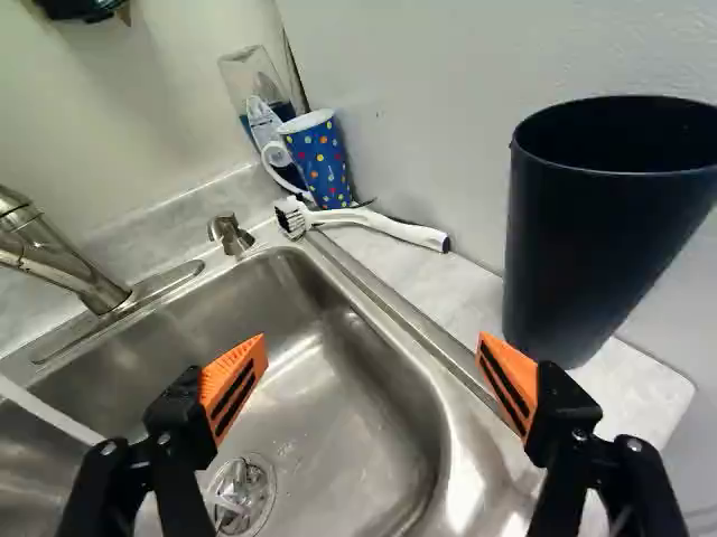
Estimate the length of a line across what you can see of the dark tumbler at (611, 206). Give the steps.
Real size ≈ 14.4 cm
Edge pixels: (604, 340), (617, 96)
Size in pixels = sqrt((617 - 604)^2 + (340 - 96)^2) = 244 px
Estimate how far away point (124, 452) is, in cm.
9.9
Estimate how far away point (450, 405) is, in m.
0.21
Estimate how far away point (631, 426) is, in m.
0.17
